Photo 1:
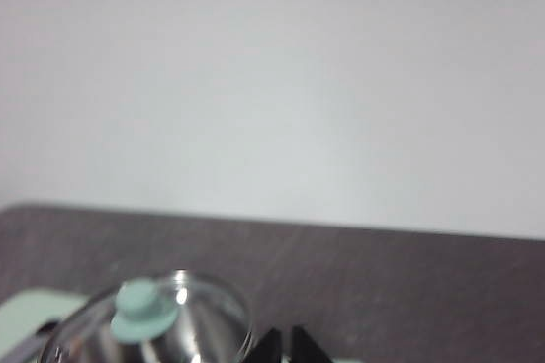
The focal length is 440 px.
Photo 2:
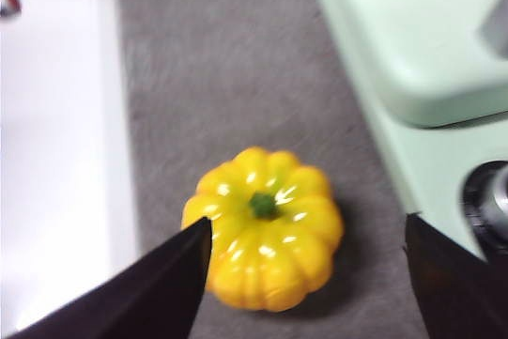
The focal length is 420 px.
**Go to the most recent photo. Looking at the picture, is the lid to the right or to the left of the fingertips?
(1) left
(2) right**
(2) right

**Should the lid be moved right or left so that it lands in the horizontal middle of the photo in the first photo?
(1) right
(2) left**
(1) right

